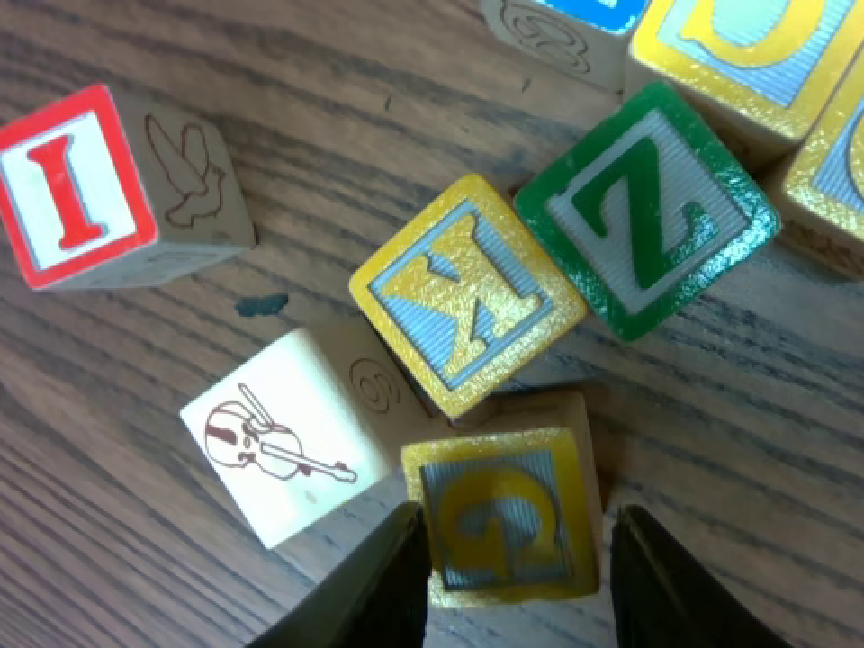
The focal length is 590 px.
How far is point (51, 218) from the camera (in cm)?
10.6
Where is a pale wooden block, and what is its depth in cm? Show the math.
Position in the image: (303, 423)
Opposite edges: (265, 350), (360, 492)
Apparent size = √((360 − 265)² + (492 − 350)²) = 171 px
True size ≈ 3.0 cm
Distance = focal length × true size / apparent size = 590 × 3.0 / 171 = 10.4 cm
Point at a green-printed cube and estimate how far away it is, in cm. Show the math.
Position in the image: (648, 213)
Opposite edges: (568, 275), (724, 149)
Apparent size = √((724 − 568)² + (275 − 149)²) = 201 px
True size ≈ 3.0 cm
Distance = focal length × true size / apparent size = 590 × 3.0 / 201 = 8.8 cm
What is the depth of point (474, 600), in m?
0.098
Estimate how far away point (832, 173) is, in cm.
8.5
